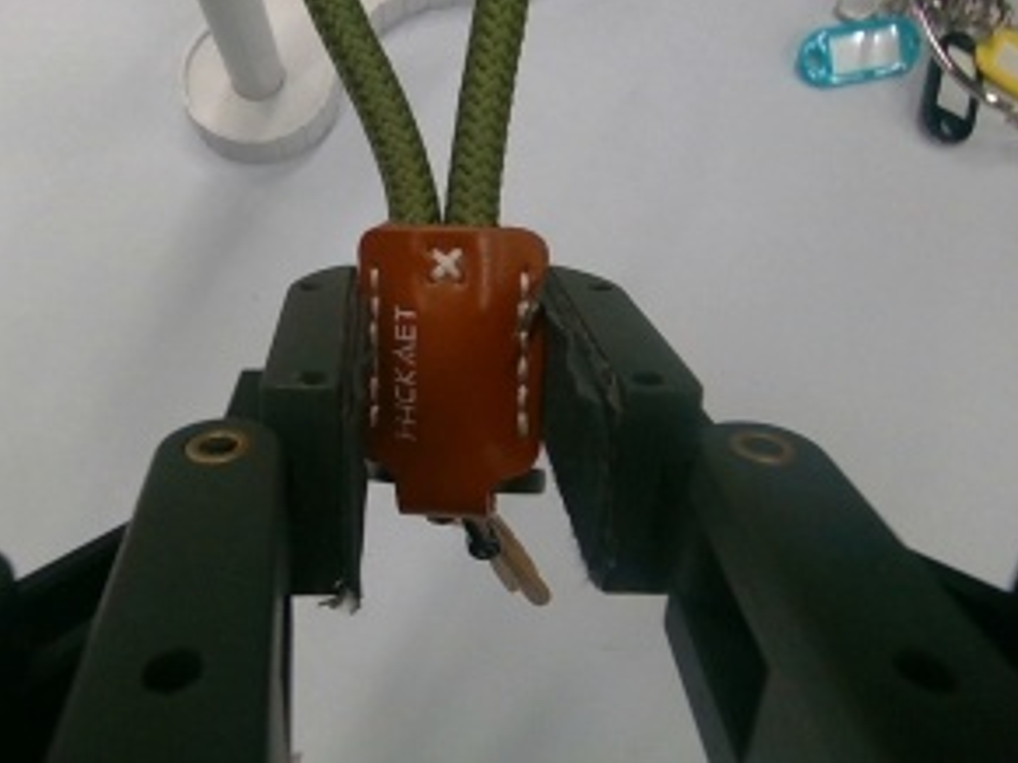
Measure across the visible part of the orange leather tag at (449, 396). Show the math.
Real size: about 3.7 cm
Edges: (446, 516), (455, 229)
Size in the image = sqrt((455 - 446)^2 + (516 - 229)^2) = 287 px
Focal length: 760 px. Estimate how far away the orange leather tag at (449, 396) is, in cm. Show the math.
Depth = focal length * real size / size in the image = 760 * 3.7 / 287 = 9.8 cm
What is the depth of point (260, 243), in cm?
27.9
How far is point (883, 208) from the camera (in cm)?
27.9
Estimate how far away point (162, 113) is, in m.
0.292
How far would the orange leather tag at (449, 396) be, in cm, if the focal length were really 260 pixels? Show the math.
Depth = focal length * real size / size in the image = 260 * 3.7 / 287 = 3.4 cm
